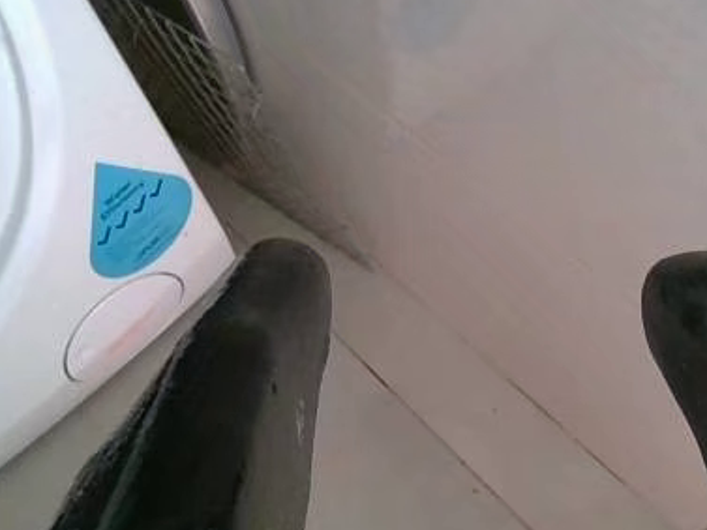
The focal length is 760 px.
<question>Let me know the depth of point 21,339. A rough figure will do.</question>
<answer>Around 23 inches.</answer>
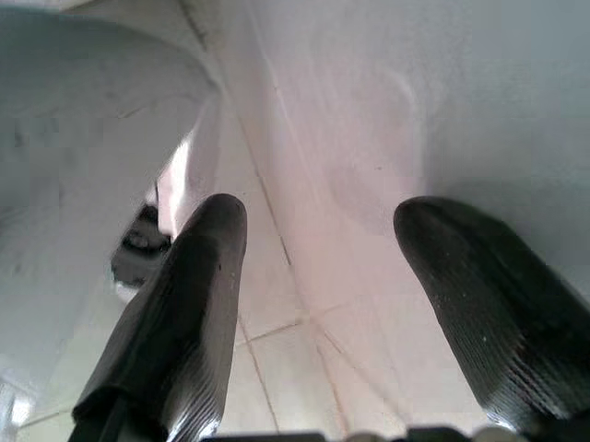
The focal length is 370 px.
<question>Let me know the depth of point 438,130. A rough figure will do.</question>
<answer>Around 4 inches.</answer>
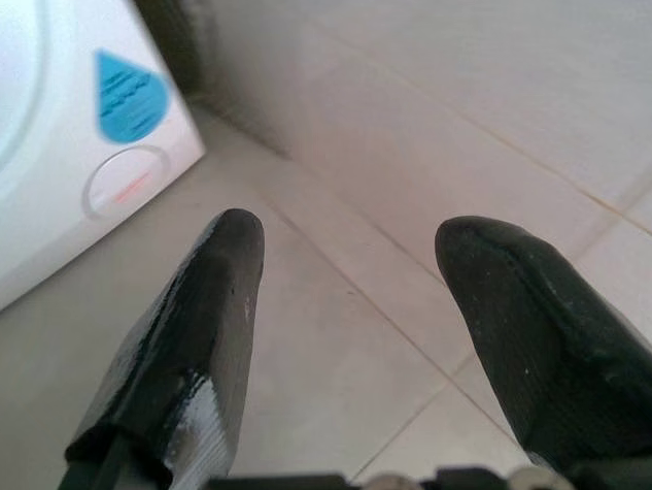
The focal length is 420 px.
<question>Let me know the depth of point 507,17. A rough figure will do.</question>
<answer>Around 9 inches.</answer>
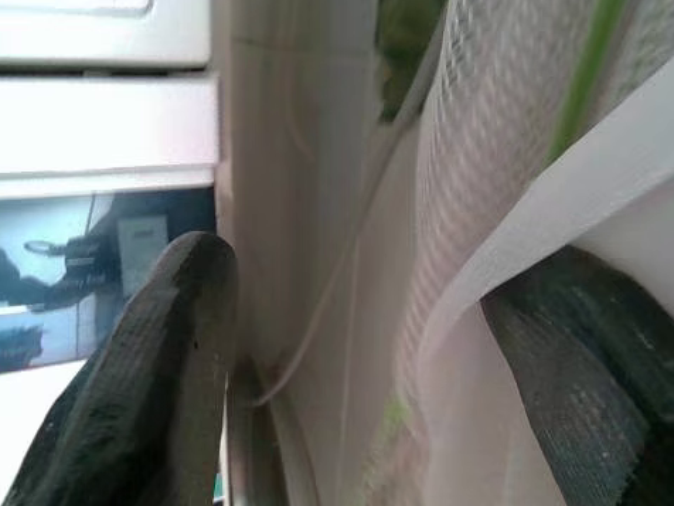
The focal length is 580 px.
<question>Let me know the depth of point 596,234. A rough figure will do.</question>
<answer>Around 3 inches.</answer>
